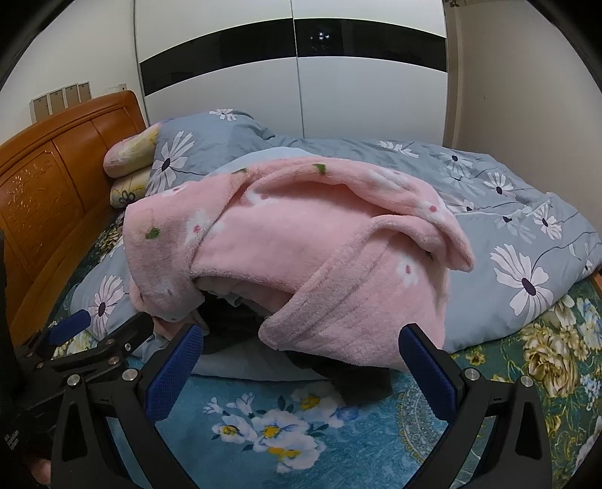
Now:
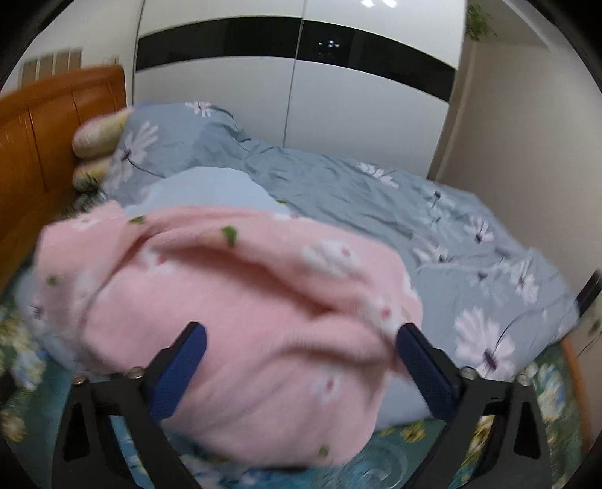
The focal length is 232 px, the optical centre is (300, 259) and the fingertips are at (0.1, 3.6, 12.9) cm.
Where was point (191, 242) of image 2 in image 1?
[289, 178]
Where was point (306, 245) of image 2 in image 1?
[371, 169]
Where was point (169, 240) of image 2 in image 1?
[271, 180]
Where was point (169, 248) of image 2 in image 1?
[270, 186]
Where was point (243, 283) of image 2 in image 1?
[332, 202]
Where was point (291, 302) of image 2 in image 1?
[367, 213]
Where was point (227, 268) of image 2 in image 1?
[318, 194]
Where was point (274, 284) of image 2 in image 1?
[354, 202]
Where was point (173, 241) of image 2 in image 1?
[274, 180]
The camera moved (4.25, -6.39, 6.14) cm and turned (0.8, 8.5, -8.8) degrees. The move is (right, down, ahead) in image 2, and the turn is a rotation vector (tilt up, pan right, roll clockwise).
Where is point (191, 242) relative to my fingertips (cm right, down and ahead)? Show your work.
Match in image 1: (289, 178)
Lens distortion: too large to triangulate
Estimated depth: about 14.4 cm
Right of the camera: about -7.3 cm
Down from the camera: about -1.1 cm
From the fingertips = (right, down, depth) - fingertips = (-7.3, -1.1, 14.4) - (0.1, 3.6, 12.9) = (-7.4, -4.7, 1.5) cm
If I closed now, would that point be between the fingertips? no
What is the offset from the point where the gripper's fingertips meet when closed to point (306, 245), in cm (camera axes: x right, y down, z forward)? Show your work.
Match in image 1: (371, 169)
Lens distortion: too large to triangulate
Estimated depth: about 14.1 cm
Right of the camera = (x - centre x) * depth / focal length = (306 - 300) * 14.1 / 232 = 0.4 cm
Down from the camera = (y - centre y) * depth / focal length = (245 - 259) * 14.1 / 232 = -0.9 cm
From the fingertips = (right, down, depth) - fingertips = (0.4, -0.9, 14.1) - (0.1, 3.6, 12.9) = (0.3, -4.5, 1.2) cm
If I closed now, would that point be between the fingertips? no
